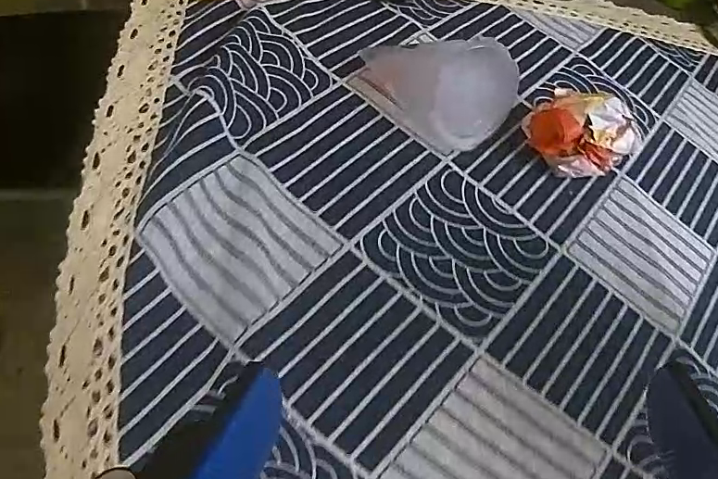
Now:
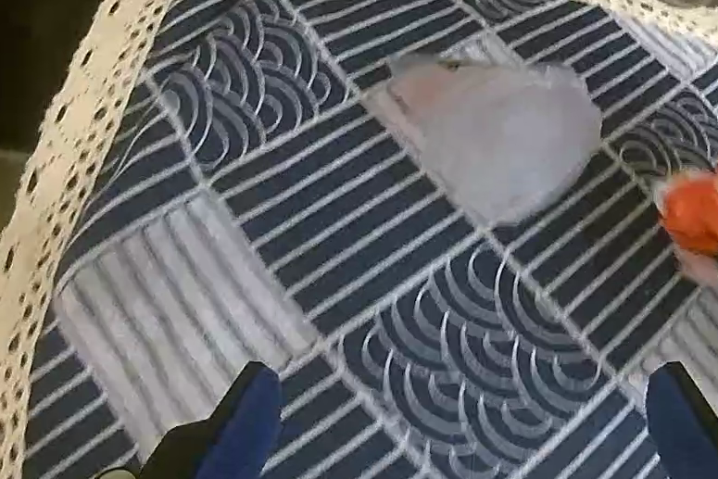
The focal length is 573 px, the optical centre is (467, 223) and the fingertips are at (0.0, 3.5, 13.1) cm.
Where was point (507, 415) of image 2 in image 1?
[488, 278]
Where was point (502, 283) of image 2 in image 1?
[467, 193]
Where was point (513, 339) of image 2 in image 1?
[482, 228]
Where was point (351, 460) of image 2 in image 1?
[384, 320]
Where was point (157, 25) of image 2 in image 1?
[174, 43]
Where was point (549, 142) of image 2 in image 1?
[486, 95]
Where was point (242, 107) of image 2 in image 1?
[256, 95]
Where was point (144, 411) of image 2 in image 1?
[221, 311]
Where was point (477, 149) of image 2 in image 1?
[435, 106]
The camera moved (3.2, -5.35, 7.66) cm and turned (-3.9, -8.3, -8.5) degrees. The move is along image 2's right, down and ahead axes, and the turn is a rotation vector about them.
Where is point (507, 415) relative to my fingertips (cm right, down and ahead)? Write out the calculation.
In image 1: (488, 278)
Lens distortion: small
Corrected for the turn = (488, 278) rotated by (3.9, 8.3, 8.5) degrees = (566, 248)
Disparity in y = 248 − 415 = -167 px
Pixels from centre = 248 − 223 = 25 px
Depth = (focal length × move down − pixels from centre × move ahead) ÷ disparity = (573 × (-5.35) − 25 × 7.66) ÷ (-167) = (-3065.55 − 191.5) ÷ (-167) = -3257.05 ÷ (-167) = 19.5 cm
Right of the camera ≈ 1.4 cm
Down from the camera ≈ 6.8 cm
Offset = (right, down, depth) − fingertips = (1.4, 6.8, 19.5) − (0.0, 3.5, 13.1) = (1.4, 3.3, 6.4) cm
Would the fingertips close on that exact spot? no
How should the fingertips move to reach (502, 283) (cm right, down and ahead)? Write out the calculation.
In image 1: (467, 193)
Lens distortion: small
Corrected for the turn = (467, 193) rotated by (3.9, 8.3, 8.5) degrees = (558, 160)
Disparity in y = 160 − 283 = -123 px
Pixels from centre = 160 − 223 = -63 px
Depth = (focal length × move down − pixels from centre × move ahead) ÷ disparity = (573 × (-5.35) − (-63) × 7.66) ÷ (-123) = (-3065.55 − (-482.58)) ÷ (-123) = -2582.97 ÷ (-123) = 21.0 cm
Right of the camera = (x − centre x) × depth ÷ focal length = (502 − 467) × 21.0 ÷ 573 = 1.3 cm
Down from the camera = (y − centre y) × depth ÷ focal length = (283 − 223) × 21.0 ÷ 573 = 2.2 cm
Offset = (right, down, depth) − fingertips = (1.3, 2.2, 21.0) − (0.0, 3.5, 13.1) = (1.3, -1.3, 7.9) cm
Would the fingertips close on that exact spot? no
